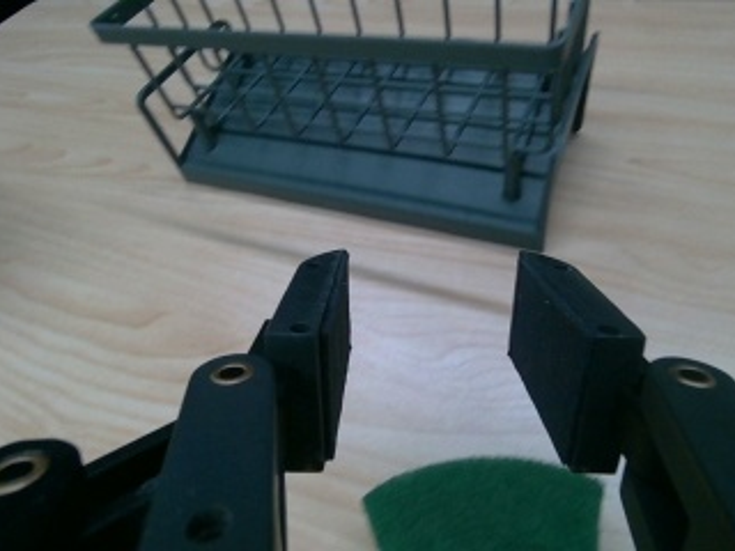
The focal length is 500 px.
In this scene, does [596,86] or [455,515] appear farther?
[596,86]

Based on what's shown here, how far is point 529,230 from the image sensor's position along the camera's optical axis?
0.23 m

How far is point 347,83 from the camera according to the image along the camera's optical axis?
1.024ft

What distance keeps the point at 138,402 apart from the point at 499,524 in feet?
0.56

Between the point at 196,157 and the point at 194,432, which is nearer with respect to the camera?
the point at 194,432

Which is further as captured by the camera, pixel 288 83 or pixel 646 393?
pixel 288 83

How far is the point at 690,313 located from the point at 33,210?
15.55 inches

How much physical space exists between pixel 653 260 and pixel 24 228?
1.232 feet

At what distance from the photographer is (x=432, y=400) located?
0.669 feet

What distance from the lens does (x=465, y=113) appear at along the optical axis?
273 millimetres

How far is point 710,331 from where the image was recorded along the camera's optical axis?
194 mm

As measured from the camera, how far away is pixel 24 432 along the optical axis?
24.0cm

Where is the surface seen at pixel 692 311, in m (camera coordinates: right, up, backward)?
(0.136, -0.015, -0.201)

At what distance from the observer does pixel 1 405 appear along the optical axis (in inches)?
9.96

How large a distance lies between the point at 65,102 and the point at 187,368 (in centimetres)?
32.2

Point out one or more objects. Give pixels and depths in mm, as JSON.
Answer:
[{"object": "sponge", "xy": [488, 506], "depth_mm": 150}]

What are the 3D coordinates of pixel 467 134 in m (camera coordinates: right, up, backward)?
(0.055, 0.077, -0.269)

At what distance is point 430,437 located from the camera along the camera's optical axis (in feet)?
0.64
